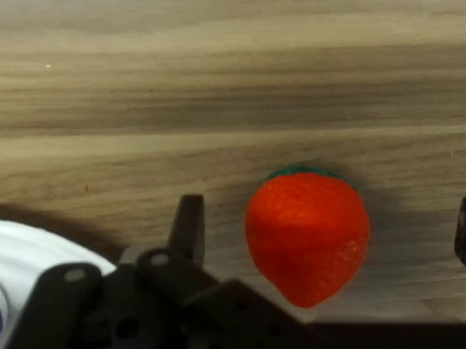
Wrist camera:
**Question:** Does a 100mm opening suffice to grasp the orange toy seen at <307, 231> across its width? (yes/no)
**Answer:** Yes

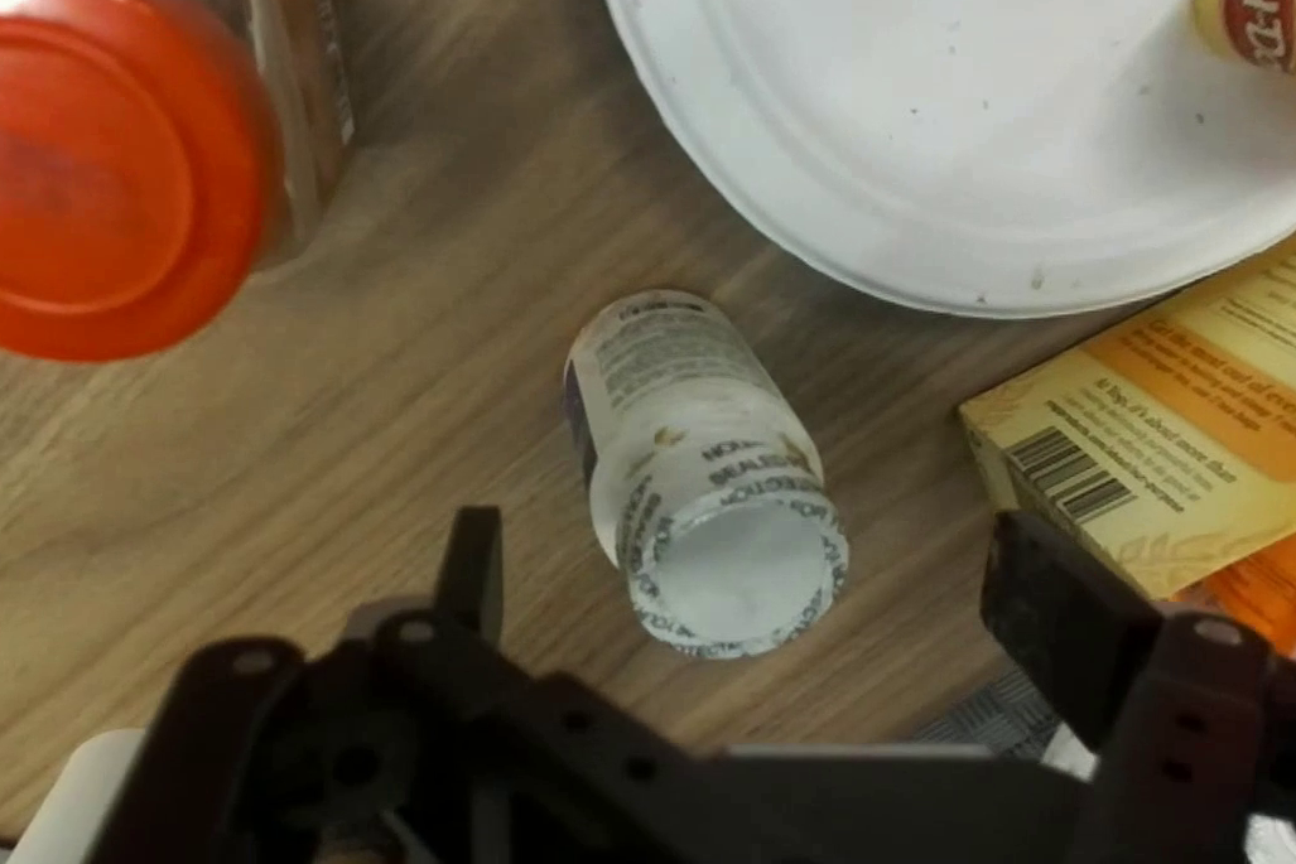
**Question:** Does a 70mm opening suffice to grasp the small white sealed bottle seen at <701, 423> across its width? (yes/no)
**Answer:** Yes

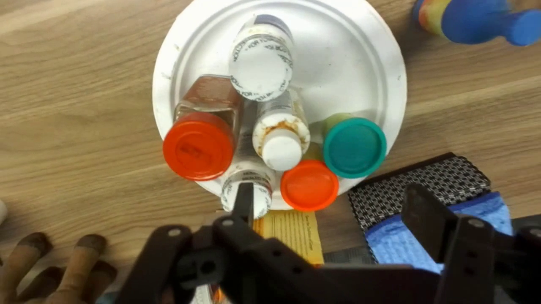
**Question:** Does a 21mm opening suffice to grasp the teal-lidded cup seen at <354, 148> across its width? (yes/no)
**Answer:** No

